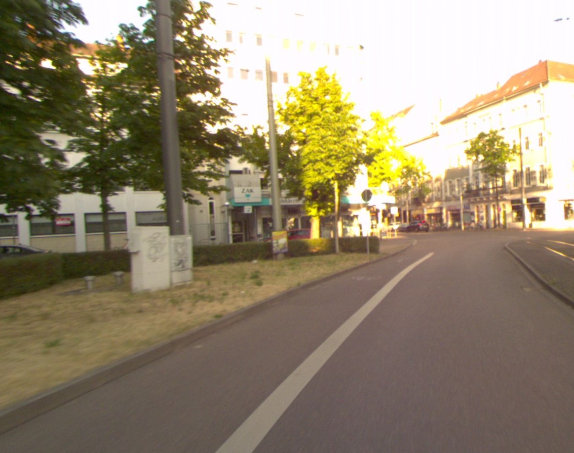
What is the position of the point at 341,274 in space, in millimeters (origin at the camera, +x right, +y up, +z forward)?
(1811, -1478, 14307)

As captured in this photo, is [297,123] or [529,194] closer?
[297,123]

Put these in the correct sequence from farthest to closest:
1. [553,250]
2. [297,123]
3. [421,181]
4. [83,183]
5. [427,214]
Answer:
[427,214], [421,181], [297,123], [83,183], [553,250]

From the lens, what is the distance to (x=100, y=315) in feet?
29.1

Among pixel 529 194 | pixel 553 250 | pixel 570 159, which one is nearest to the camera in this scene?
pixel 553 250

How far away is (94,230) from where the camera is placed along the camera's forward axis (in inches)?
1491

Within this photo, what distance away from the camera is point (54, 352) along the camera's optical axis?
6.87 meters

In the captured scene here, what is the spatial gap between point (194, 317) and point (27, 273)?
226 inches

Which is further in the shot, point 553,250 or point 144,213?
point 144,213

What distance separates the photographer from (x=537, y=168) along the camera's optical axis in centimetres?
4970

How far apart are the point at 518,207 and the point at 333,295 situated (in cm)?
5134

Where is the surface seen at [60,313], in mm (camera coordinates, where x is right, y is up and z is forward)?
(-3754, -1529, 9375)

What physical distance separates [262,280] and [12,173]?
19.5 feet

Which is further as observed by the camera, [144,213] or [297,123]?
[144,213]

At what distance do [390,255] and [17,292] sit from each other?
1429 cm

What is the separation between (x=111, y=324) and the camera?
822cm

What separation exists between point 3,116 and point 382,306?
7.52 metres

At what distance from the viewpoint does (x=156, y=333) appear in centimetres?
746

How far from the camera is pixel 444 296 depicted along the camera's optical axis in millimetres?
9588

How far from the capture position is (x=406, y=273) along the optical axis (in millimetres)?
13942

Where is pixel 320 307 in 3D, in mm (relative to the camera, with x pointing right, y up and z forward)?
(761, -1615, 9350)

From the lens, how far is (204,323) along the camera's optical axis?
7.99 meters

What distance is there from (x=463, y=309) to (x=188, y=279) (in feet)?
22.3
